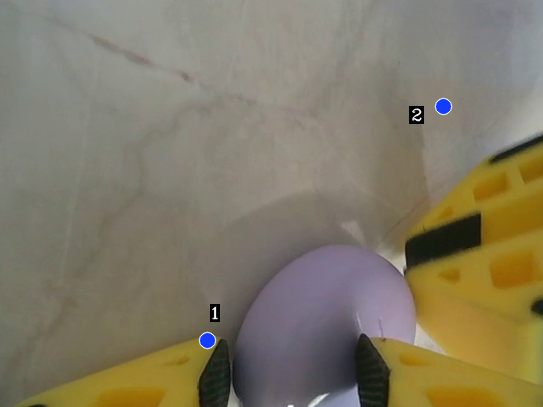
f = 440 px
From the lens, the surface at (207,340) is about 8.8 centimetres away.
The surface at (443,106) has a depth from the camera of 12.8 centimetres.
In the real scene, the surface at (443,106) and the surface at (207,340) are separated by 9.5 centimetres, point to point.
